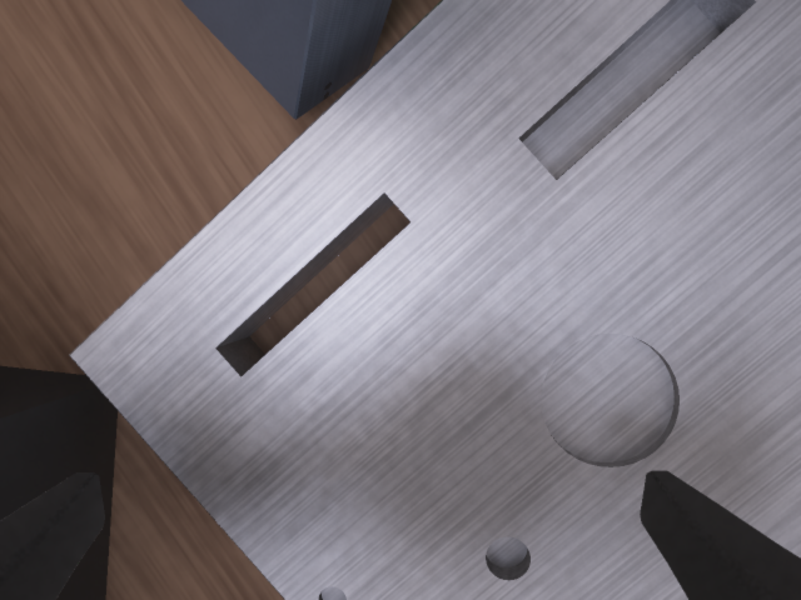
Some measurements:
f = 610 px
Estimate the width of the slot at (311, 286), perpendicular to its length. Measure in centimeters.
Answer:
1
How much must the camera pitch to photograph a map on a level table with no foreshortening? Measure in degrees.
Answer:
5
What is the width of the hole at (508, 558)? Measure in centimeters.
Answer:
1
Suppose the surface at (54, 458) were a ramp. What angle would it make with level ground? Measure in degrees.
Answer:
90
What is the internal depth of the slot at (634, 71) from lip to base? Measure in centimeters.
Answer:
2
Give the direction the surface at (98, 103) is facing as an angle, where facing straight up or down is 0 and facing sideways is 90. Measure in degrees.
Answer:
0
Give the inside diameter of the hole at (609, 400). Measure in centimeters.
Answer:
3
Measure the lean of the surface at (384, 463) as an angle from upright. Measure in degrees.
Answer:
90
